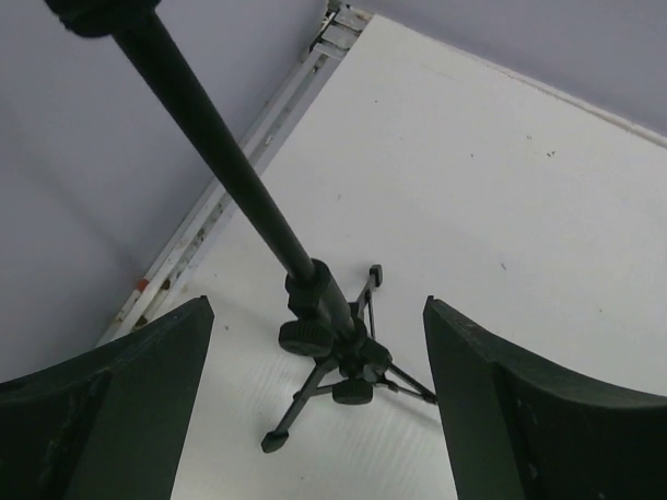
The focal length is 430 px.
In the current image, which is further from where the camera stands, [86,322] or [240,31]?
[240,31]

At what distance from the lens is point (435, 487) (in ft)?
0.99

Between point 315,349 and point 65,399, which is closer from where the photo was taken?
point 65,399

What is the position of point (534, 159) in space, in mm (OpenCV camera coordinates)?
(193, -87, 409)

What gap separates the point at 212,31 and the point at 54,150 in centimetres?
14.9

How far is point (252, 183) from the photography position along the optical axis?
0.12m

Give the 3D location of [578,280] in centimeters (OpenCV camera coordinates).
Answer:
(21.3, 2.7, 36.7)

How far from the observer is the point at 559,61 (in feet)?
1.40

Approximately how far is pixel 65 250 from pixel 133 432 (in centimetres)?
22.6

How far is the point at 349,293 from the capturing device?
1.148 ft

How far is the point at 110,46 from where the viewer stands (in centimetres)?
23.9

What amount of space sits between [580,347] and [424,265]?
5.62 inches

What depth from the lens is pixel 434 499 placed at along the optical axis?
0.985 feet

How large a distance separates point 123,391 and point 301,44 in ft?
1.49

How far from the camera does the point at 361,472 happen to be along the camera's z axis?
0.30 metres

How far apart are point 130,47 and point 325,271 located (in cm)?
10.9

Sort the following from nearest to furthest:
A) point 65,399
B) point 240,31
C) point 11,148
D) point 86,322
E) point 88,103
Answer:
point 65,399 < point 11,148 < point 88,103 < point 86,322 < point 240,31

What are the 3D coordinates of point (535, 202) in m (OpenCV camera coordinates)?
(0.186, -0.043, 0.392)

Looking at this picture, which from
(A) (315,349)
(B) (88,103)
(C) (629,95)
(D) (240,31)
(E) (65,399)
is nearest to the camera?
(E) (65,399)

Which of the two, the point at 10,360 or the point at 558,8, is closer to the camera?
the point at 10,360

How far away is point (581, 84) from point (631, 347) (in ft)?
0.86

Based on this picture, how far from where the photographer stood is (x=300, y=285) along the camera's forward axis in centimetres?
16.5

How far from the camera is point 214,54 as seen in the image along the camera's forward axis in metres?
0.33
